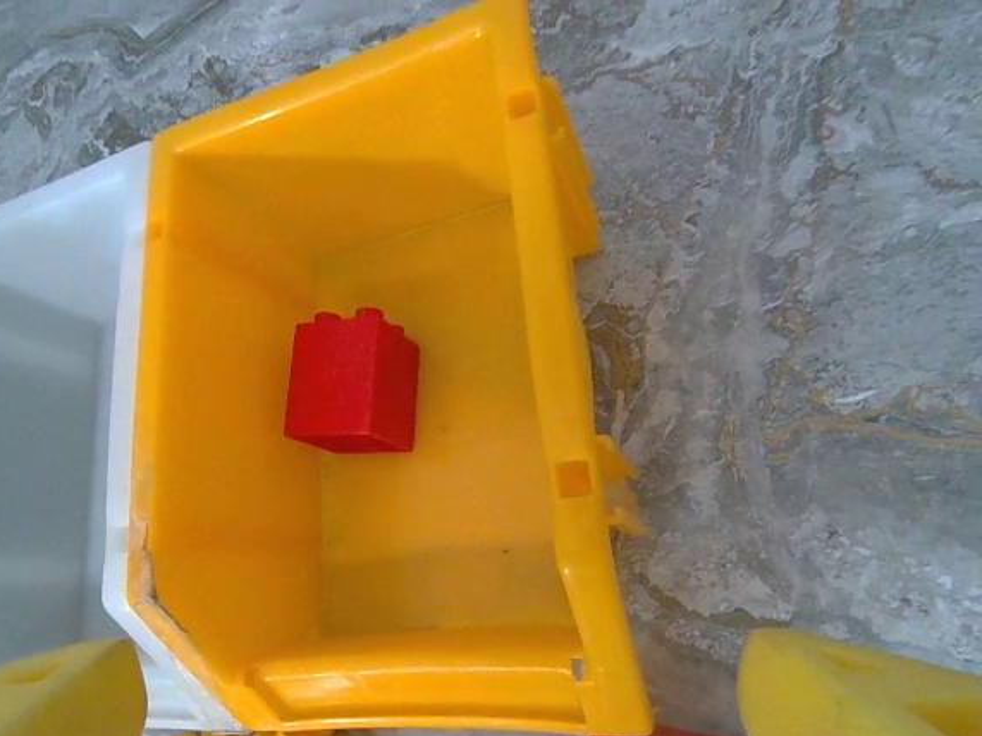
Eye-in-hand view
Relative to the gripper, is the white bin at (2, 430) on the right or the left in this photo?
A: right
B: left

B: left

Is the tool center point of the end effector to the right of the orange open plastic bin at (552, 344)?
A: No
B: Yes

A: No

If someone dragged the white bin at (2, 430) to the orange open plastic bin at (552, 344), would that drag bring the object closer to the camera or farther from it?
A: closer
B: farther

A: closer

As seen in this image, should the gripper go up or down to move away from the orange open plastic bin at (552, 344)?
A: down
B: up

A: down

